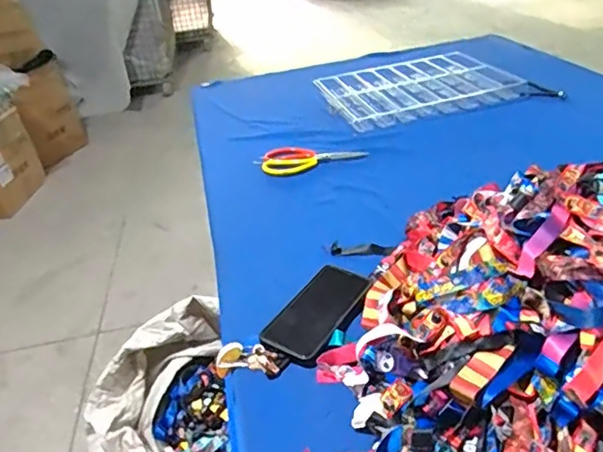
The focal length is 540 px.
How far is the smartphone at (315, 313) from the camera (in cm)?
69.1
